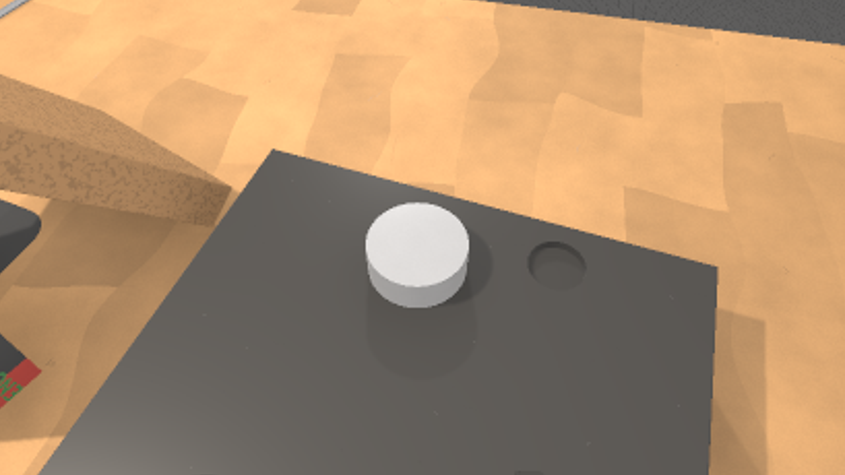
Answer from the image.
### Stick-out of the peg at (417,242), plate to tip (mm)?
about 14 millimeters

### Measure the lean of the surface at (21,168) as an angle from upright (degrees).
about 0 degrees

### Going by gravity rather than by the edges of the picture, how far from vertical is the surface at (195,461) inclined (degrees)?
about 90 degrees

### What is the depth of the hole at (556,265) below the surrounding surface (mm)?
about 4 millimeters

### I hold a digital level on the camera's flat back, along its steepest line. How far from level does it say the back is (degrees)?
about 37 degrees

